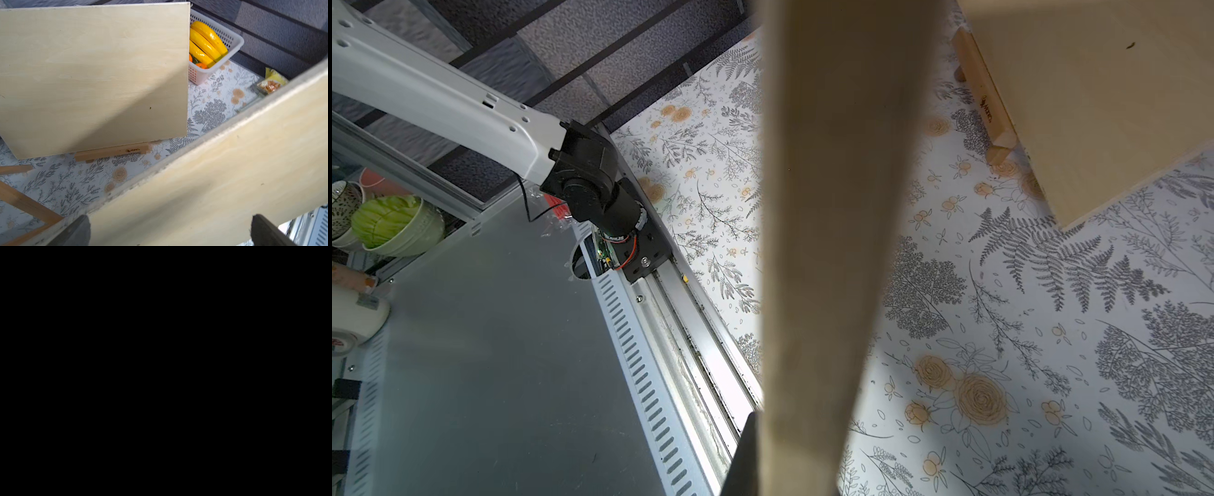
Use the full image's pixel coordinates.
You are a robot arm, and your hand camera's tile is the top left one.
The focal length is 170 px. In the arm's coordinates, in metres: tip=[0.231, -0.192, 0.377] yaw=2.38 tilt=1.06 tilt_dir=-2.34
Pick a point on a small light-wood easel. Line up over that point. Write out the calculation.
Small light-wood easel: pixel (114, 151)
Going straight down, the gripper lands at: (167, 232)
Error right in the image ≈ -0.141 m
Error up in the image ≈ 0.185 m
Image right, in the arm's axes = (cos(yaw), sin(yaw)) = (cos(2.38), sin(2.38)) = (-0.724, 0.690)
Image up, in the arm's axes = (-sin(yaw), cos(yaw)) = (-0.690, -0.724)
Move = error right × image right + error up × image up = -0.141 × (-0.724, 0.690) + 0.185 × (-0.690, -0.724) = (-0.026, -0.231) m
Target = tip + move = (0.231, -0.192) + (-0.026, -0.231) = (0.205, -0.423) m
Length of the move = √((-0.026)² + (-0.231)²) = 0.232 m
Lined up before moving (within 0.02 m)? 0.232 ≥ 0.02, so no
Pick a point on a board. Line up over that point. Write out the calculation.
Board: pixel (237, 172)
Going straight down, the gripper lands at: (167, 232)
Error right in the image ≈ 0.055 m
Error up in the image ≈ 0.036 m
Image right, in the arm's axes = (cos(yaw), sin(yaw)) = (cos(2.38), sin(2.38)) = (-0.724, 0.690)
Image up, in the arm's axes = (-sin(yaw), cos(yaw)) = (-0.690, -0.724)
Move = error right × image right + error up × image up = 0.055 × (-0.724, 0.690) + 0.036 × (-0.690, -0.724) = (-0.065, 0.012) m
Target = tip + move = (0.231, -0.192) + (-0.065, 0.012) = (0.166, -0.180) m
Length of the move = √((-0.065)² + 0.012²) = 0.066 m
Lined up before moving (within 0.02 m)? 0.066 ≥ 0.02, so no
